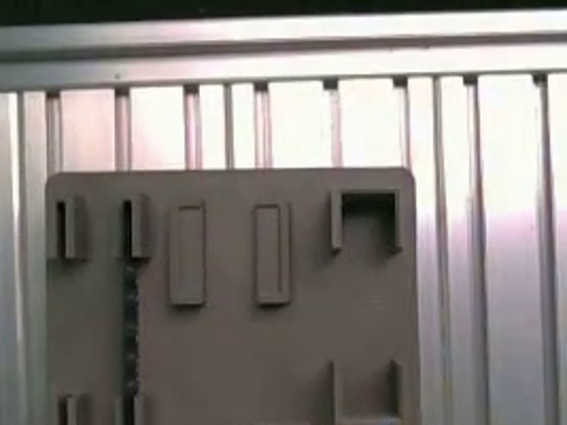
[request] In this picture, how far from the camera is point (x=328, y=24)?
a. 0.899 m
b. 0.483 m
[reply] b
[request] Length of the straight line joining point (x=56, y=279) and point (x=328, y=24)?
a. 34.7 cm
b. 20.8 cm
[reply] b
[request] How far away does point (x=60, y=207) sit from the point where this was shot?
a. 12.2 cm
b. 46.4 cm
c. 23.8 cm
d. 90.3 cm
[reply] b
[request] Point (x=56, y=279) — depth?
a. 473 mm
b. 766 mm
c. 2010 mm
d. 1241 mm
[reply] a
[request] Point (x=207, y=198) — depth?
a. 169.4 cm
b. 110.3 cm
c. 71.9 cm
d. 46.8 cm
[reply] d
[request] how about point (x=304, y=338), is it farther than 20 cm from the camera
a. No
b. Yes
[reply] b
